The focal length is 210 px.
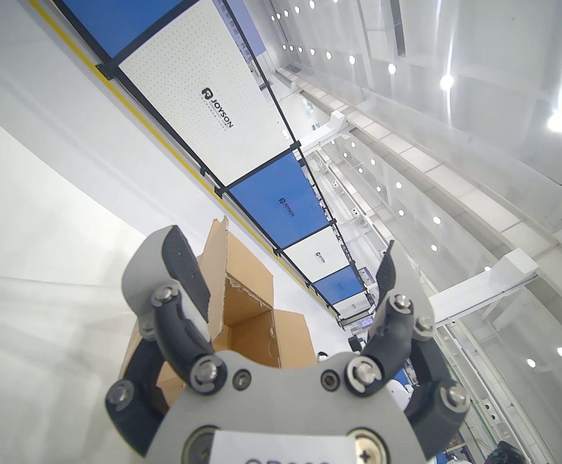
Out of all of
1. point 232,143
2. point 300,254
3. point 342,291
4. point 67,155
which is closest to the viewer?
point 67,155

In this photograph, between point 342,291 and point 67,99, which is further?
point 342,291

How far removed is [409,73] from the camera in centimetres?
628.4

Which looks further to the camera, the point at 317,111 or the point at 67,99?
the point at 317,111

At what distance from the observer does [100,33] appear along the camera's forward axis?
148.2cm

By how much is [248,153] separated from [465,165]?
293.67 inches

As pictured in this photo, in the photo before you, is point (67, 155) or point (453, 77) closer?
point (67, 155)

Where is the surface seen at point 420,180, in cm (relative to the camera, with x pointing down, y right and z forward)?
(-184.1, 476.2, 733.7)

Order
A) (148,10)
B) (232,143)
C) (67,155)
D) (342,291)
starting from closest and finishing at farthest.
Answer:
1. (67,155)
2. (148,10)
3. (232,143)
4. (342,291)

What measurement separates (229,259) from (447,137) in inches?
336.19

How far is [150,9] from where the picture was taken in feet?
4.798

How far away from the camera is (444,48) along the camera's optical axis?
503.3 cm

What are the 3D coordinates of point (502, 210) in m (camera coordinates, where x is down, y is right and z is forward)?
(-0.630, 6.345, 5.755)

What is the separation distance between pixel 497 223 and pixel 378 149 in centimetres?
472.0

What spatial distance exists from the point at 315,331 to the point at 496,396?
6975 mm

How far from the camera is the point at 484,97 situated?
497.4 cm

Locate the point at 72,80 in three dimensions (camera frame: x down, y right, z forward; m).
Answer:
(-1.035, -1.462, 1.291)

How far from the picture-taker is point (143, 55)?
164.5 centimetres

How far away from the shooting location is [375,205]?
28.847 ft

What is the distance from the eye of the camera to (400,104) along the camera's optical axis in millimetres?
7175

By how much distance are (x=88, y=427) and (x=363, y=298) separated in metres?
5.932

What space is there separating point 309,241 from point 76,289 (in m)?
3.312

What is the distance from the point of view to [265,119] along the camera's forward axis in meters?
2.176
